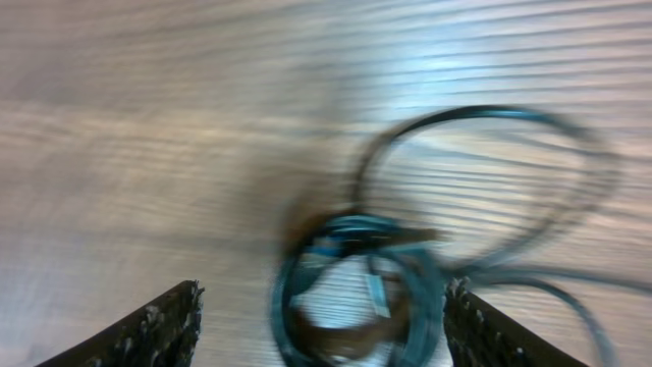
Please estimate how far the spot at (431, 306) lies from the spot at (540, 55). In centimeters, please.
Answer: Roughly 15.1 centimeters in a straight line.
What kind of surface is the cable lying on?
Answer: A brown wood-grained surface
What is the Euclidean distance between the spot at (584, 181) and the spot at (604, 123) (centimeters)?
Answer: It comes to 3.3 centimeters.
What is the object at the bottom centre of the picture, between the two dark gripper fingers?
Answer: A coiled dark cable
What's the 3D distance the spot at (342, 205) to the spot at (376, 218) (centimeters)?
Answer: They're about 2.1 centimeters apart.
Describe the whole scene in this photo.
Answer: A blurry close-up shows a dark cable wound into a coil, with loose lengths looping off to the right. It rests on a brown, wood-grained surface that catches some light. Two black gripper fingers reach in from the bottom edge, one on either side of the coil.
What's the distance between the spot at (48, 298) and the coil located at (359, 294) (centimeters)?
Answer: That's roughly 20.6 centimeters.
